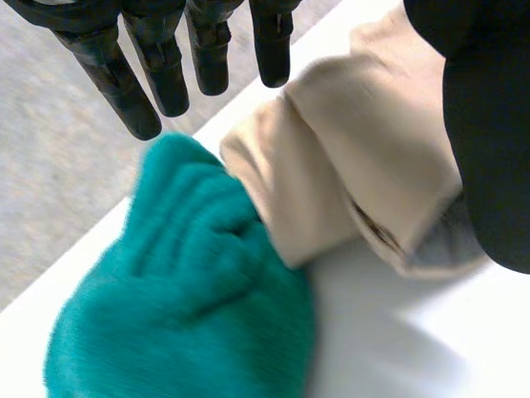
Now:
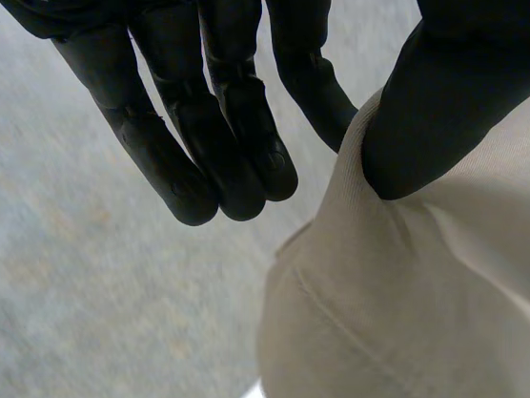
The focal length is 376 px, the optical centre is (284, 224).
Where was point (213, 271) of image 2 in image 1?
[19, 111]
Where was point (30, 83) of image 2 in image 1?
out of view
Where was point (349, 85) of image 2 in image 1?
out of view
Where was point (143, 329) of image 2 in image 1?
out of view
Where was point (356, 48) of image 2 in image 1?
out of view
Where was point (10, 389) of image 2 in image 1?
out of view
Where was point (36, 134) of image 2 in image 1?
out of view
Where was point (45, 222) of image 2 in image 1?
out of view
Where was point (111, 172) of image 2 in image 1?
out of view
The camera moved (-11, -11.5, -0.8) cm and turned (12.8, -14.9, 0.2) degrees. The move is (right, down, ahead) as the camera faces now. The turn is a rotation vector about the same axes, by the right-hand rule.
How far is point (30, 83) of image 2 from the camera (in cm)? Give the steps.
Same point in image 1: out of view, so can't triangulate
Estimated depth ~ 57.4 cm
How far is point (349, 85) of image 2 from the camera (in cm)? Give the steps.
Same point in image 1: out of view, so can't triangulate
Estimated depth ~ 75.1 cm
